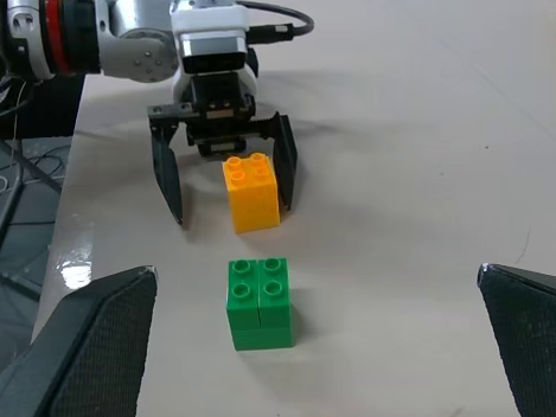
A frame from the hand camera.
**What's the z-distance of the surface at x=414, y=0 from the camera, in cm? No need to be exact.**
Approx. 62 centimetres.

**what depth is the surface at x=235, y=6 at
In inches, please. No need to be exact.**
Approx. 11 inches.

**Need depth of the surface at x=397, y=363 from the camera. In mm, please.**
Approx. 224 millimetres.

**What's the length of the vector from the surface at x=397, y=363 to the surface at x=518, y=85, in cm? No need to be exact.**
Approx. 32 centimetres.

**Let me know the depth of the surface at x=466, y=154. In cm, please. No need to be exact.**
Approx. 35 centimetres.

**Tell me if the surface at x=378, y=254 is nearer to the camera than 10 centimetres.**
No.

